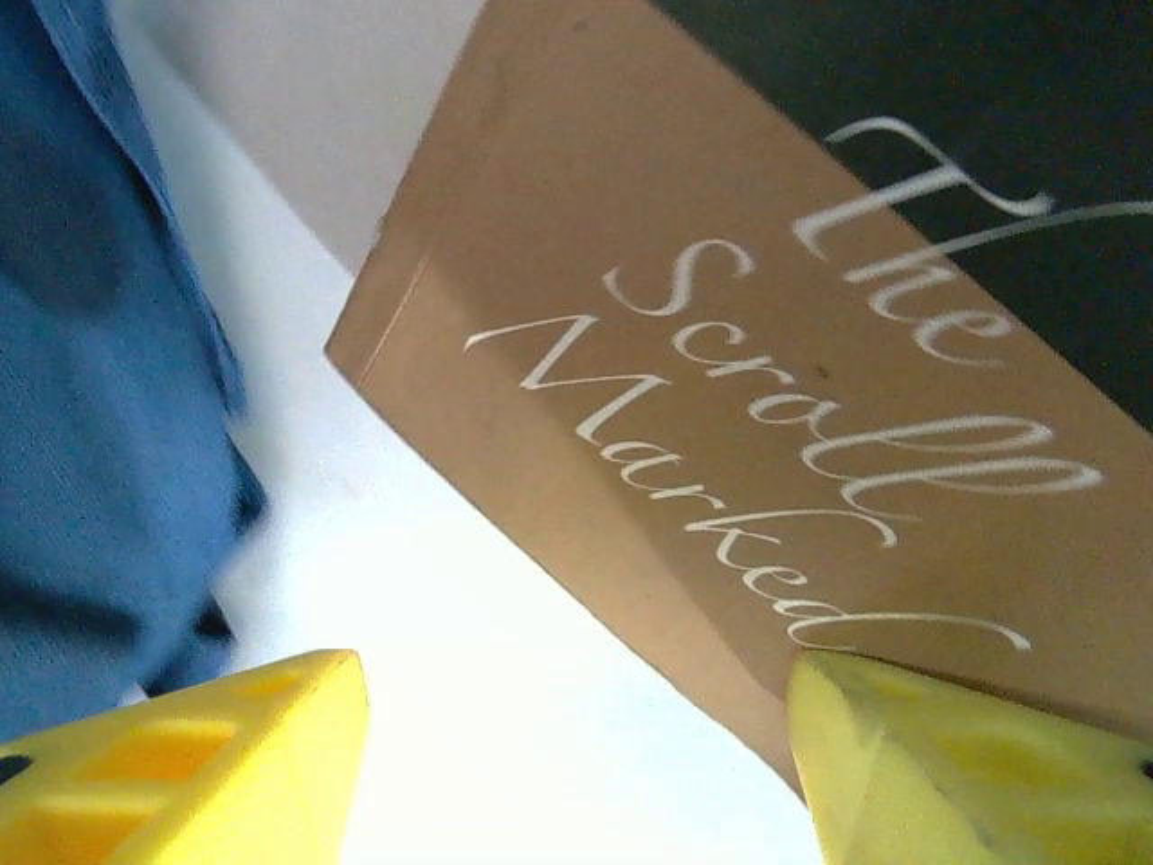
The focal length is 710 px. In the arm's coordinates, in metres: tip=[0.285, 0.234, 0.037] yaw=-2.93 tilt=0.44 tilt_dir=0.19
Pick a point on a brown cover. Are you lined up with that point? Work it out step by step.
Brown cover: at (635, 314)
Where the gripper would land: (613, 637)
Gap right in the image ≈ 0.002 m
Gap up in the image ≈ 0.050 m
Image right, in the arm's axes = (cos(yaw), sin(yaw)) = (cos(-2.93), sin(-2.93)) = (-0.978, -0.210)
Image up, in the arm's axes = (-sin(yaw), cos(yaw)) = (0.210, -0.978)
Move = gap right × image right + gap up × image up = 0.002 × (-0.978, -0.210) + 0.050 × (0.210, -0.978) = (0.009, -0.049) m
Goal = tip + move = (0.285, 0.234) + (0.009, -0.049) = (0.294, 0.185) m
Length of the move = √(0.009² + (-0.049)²) = 0.050 m
Lined up (within 0.02 m)? 0.050 ≥ 0.02, so no
